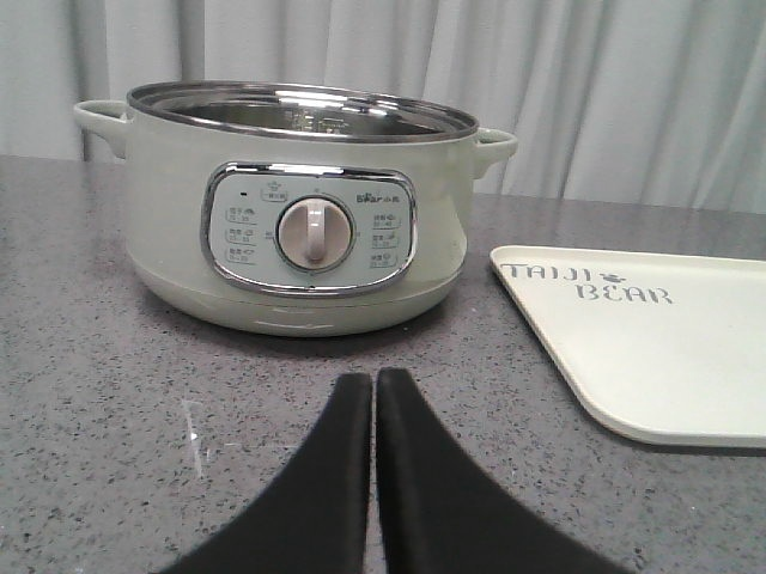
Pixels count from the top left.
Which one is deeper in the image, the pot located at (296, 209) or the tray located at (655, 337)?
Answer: tray
